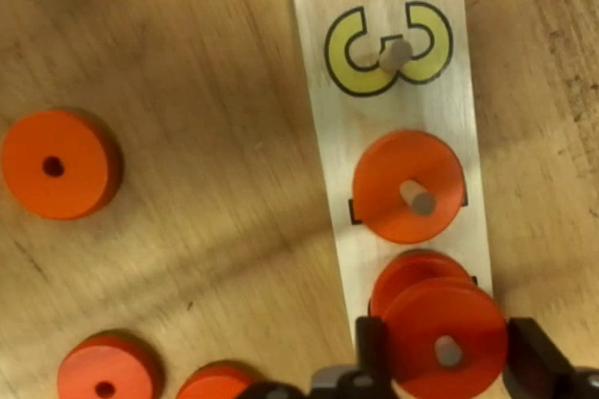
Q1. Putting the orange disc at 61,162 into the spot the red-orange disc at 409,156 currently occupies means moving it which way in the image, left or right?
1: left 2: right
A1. 2

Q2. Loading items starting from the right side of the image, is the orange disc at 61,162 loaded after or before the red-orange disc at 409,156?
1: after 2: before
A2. 1

